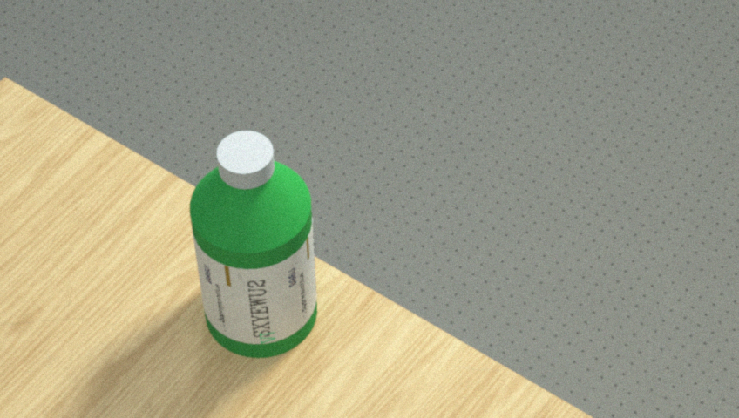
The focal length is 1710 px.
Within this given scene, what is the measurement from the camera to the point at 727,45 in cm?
204.0

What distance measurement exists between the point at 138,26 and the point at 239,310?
3.786 feet

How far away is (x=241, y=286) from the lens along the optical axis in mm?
950

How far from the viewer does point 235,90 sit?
200.3cm

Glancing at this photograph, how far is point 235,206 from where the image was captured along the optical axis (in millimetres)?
918

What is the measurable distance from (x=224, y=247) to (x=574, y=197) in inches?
40.12

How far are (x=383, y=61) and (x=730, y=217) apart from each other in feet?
1.474

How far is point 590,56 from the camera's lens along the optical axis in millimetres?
2031

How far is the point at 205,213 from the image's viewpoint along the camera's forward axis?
930mm

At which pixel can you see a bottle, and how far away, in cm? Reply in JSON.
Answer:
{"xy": [254, 250], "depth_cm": 92.4}

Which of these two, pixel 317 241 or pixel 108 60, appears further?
pixel 108 60

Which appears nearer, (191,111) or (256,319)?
(256,319)

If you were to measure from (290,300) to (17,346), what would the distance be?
17.1cm

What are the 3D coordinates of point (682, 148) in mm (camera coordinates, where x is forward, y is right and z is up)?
(1940, 355, 69)

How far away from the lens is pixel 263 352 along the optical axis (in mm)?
1000

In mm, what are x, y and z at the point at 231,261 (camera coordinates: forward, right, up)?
(933, -75, -29)

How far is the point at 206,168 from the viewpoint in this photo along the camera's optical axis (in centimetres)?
192.9

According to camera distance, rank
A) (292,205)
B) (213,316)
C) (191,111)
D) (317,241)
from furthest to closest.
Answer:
(191,111) > (317,241) > (213,316) > (292,205)
